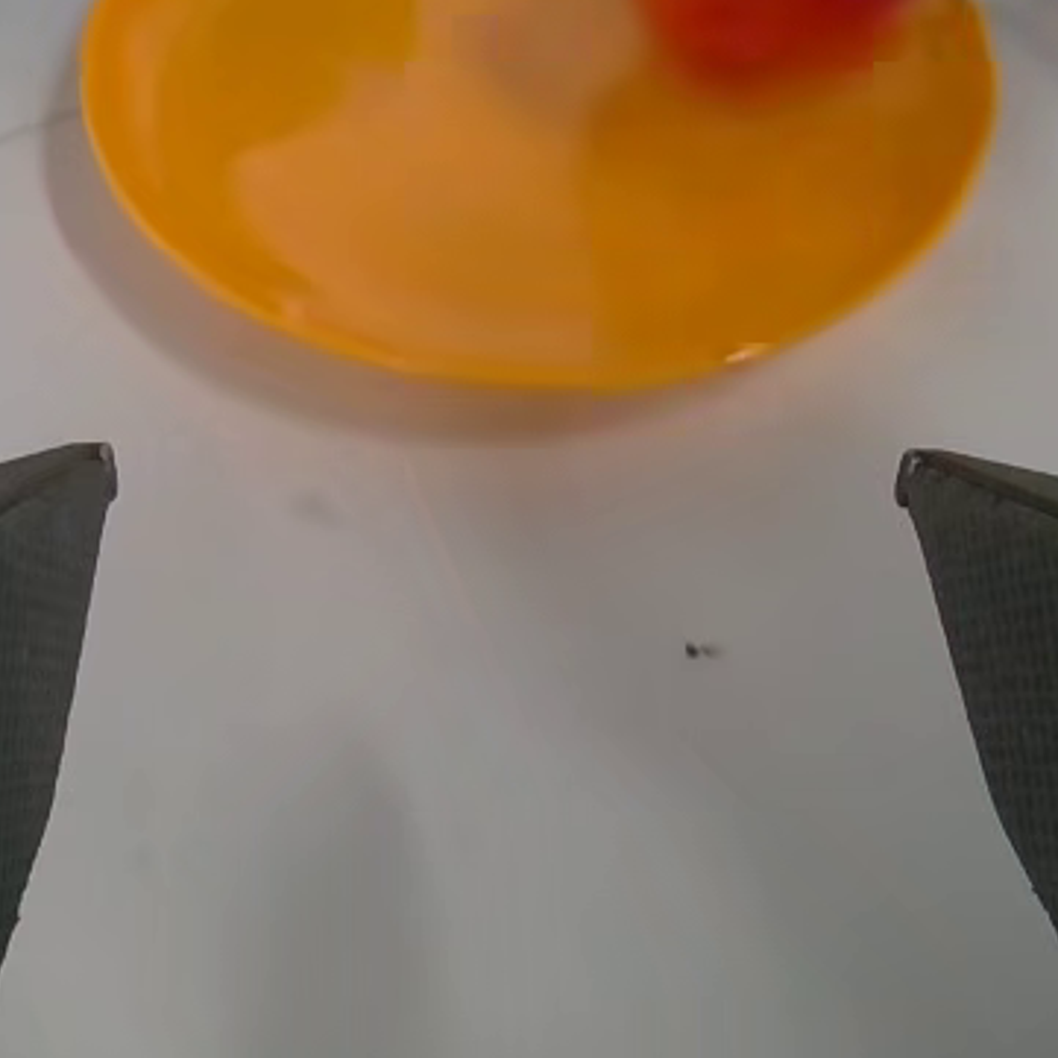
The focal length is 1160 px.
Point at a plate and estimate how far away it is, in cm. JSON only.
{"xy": [350, 241], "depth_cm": 24.1}
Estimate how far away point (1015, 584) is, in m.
0.085
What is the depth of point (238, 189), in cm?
25.0
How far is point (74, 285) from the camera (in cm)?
24.4
